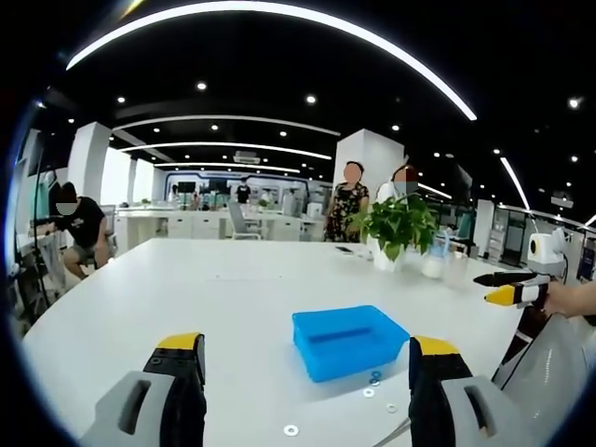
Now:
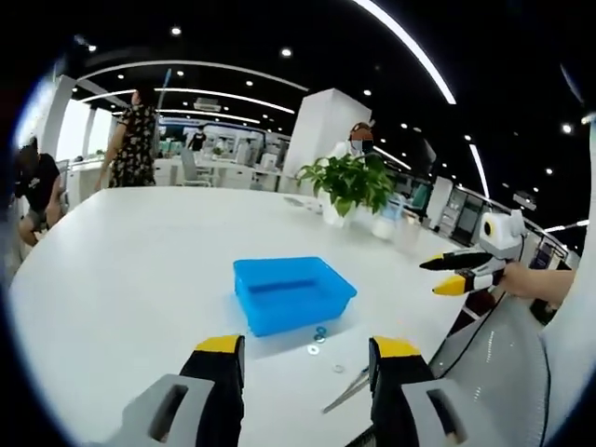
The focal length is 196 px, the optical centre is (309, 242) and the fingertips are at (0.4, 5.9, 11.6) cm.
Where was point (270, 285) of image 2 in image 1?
[328, 335]
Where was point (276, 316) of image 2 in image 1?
[333, 362]
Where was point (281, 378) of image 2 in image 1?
[337, 419]
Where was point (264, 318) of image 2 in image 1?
[322, 365]
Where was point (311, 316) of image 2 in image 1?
[366, 361]
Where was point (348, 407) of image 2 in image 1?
[399, 442]
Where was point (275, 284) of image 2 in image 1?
[332, 333]
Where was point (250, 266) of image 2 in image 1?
[308, 318]
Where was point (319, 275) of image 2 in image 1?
[374, 322]
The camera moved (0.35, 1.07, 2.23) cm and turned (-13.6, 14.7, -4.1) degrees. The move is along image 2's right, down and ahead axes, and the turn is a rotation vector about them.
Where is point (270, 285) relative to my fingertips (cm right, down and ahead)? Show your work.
Match in image 1: (328, 335)
Lens distortion: small
Without the rotation = (328, 335) rotated by (13.6, -14.7, 4.1) degrees = (273, 283)
Disparity in x = 273 - 270 = 3 px, too small to triangulate
Depth by eye ≈ 33.8 cm
Right of the camera ≈ -6.8 cm
Down from the camera ≈ 7.6 cm
Offset = (right, down, depth) - fingertips = (-6.8, 7.6, 33.8) - (0.4, 5.9, 11.6) = (-7.2, 1.7, 22.2) cm
Would closing now pinch that exact spot? no
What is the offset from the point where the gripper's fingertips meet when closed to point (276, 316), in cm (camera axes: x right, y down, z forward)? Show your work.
Match in image 1: (333, 362)
Lens distortion: too large to triangulate
Depth by eye ≈ 22.9 cm
Right of the camera ≈ -4.1 cm
Down from the camera ≈ 9.1 cm
Offset = (right, down, depth) - fingertips = (-4.1, 9.1, 22.9) - (0.4, 5.9, 11.6) = (-4.5, 3.2, 11.3) cm
Would closing now pinch that exact spot? no
